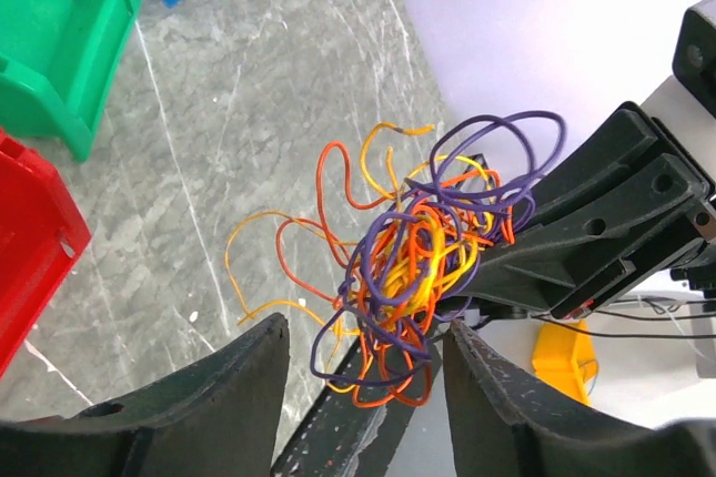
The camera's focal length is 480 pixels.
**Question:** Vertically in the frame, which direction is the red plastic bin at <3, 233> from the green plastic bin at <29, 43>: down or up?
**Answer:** down

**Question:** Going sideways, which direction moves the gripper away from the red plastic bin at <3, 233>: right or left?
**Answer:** right

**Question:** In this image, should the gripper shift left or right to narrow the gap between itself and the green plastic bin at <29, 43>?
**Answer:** left

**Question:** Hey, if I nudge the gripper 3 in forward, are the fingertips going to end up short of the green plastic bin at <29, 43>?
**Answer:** yes

